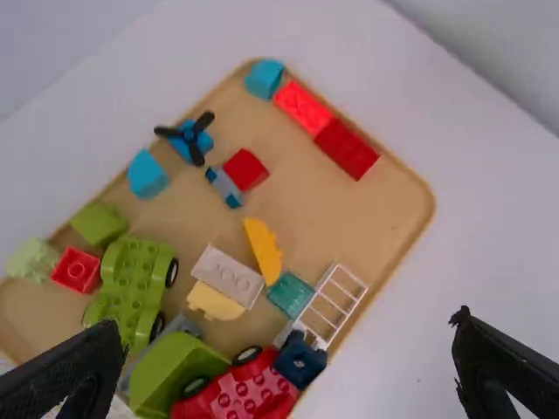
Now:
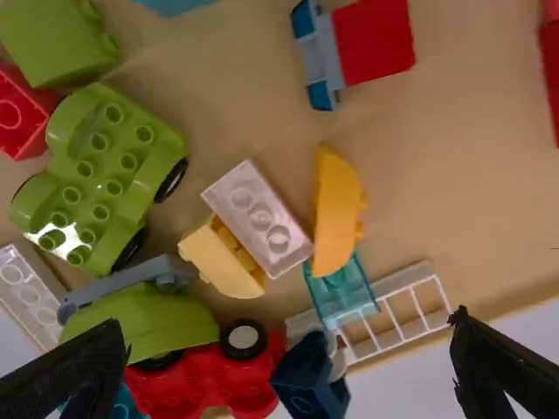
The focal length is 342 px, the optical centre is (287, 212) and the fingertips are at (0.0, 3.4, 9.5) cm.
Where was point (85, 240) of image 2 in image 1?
[129, 327]
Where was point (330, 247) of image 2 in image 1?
[268, 265]
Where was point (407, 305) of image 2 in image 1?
[337, 292]
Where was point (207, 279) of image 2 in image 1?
[211, 317]
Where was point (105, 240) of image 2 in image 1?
[141, 320]
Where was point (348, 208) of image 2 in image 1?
[267, 241]
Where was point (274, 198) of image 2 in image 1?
[231, 259]
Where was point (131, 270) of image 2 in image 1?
[162, 333]
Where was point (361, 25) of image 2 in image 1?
[236, 166]
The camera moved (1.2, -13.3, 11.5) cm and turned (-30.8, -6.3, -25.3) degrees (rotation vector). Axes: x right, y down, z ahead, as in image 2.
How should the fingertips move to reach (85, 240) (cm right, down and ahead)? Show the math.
Match in image 1: (129, 327)
Lens distortion: small
Without the rotation = (129, 327) rotated by (30.8, 6.3, 25.3) degrees = (177, 74)
Shift in y = 74 − 240 = -166 px
Pixels from centre = 74 − 212 = -138 px
Depth = (focal length × move down − pixels from centre × move ahead) ÷ shift = (342 × (-13.3) − (-138) × 11.5) ÷ (-166) = (-4548.6 − (-1587)) ÷ (-166) = -2961.6 ÷ (-166) = 17.8 cm
Right of the camera = (x − centre x) × depth ÷ focal length = (85 − 287) × 17.8 ÷ 342 = -10.5 cm
Down from the camera = (y − centre y) × depth ÷ focal length = (240 − 212) × 17.8 ÷ 342 = 1.5 cm
From the fingertips = (right, down, depth) − fingertips = (-10.5, 1.5, 17.8) − (0.0, 3.4, 9.5) = (-10.5, -1.9, 8.3) cm
Between the fingers? no
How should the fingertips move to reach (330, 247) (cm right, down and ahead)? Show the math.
Match in image 1: (268, 265)
Lens distortion: small
Without the rotation = (268, 265) rotated by (30.8, 6.3, 25.3) degrees = (326, 74)
Shift in y = 74 − 247 = -173 px
Pixels from centre = 74 − 212 = -138 px
Depth = (focal length × move down − pixels from centre × move ahead) ÷ shift = (342 × (-13.3) − (-138) × 11.5) ÷ (-173) = (-4548.6 − (-1587)) ÷ (-173) = -2961.6 ÷ (-173) = 17.1 cm
Right of the camera = (x − centre x) × depth ÷ focal length = (330 − 287) × 17.1 ÷ 342 = 2.2 cm
Down from the camera = (y − centre y) × depth ÷ focal length = (247 − 212) × 17.1 ÷ 342 = 1.8 cm
From the fingertips = (right, down, depth) − fingertips = (2.2, 1.8, 17.1) − (0.0, 3.4, 9.5) = (2.2, -1.6, 7.6) cm
Between the fingers? no
